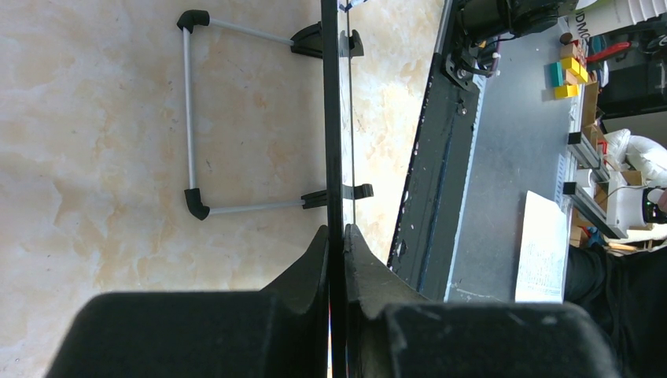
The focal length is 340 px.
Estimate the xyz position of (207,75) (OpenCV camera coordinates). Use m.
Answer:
(-0.104, -0.090, 0.267)

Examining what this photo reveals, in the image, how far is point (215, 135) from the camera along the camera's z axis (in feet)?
0.89

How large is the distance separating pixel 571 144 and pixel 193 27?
845 millimetres

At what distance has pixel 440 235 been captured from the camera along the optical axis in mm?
457

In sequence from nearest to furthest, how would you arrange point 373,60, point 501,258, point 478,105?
1. point 373,60
2. point 478,105
3. point 501,258

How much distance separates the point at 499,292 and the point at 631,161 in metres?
2.65

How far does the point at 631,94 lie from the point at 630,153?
3.665 ft

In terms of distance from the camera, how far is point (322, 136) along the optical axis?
1.112ft

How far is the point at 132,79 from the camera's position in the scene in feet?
0.77

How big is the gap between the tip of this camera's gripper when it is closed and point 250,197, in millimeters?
159

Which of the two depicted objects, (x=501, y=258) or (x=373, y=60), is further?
(x=501, y=258)

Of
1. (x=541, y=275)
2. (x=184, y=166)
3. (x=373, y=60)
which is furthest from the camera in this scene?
(x=541, y=275)

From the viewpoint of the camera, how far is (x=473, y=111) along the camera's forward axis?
518mm

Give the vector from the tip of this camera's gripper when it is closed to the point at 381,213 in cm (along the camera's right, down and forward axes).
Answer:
(4.8, 0.9, 24.4)

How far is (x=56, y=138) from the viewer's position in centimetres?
20.8

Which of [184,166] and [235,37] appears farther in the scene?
[235,37]

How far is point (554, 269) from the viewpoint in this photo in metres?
0.70

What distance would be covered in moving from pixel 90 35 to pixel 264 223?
0.593 ft

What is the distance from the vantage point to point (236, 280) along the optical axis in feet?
0.92

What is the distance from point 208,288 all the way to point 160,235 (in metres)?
0.06

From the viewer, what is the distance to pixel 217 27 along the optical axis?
0.896 feet

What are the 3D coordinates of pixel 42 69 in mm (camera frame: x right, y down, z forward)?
(-180, -72, 204)

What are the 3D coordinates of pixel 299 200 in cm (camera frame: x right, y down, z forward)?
(-3.7, 1.1, 31.7)

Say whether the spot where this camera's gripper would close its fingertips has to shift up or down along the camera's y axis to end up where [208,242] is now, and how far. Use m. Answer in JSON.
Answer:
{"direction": "down", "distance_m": 0.023}

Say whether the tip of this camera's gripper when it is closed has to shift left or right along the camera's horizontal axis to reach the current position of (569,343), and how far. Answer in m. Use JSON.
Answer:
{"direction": "right", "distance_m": 0.021}

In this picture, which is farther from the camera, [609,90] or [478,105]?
[609,90]

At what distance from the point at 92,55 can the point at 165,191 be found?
3.93 inches
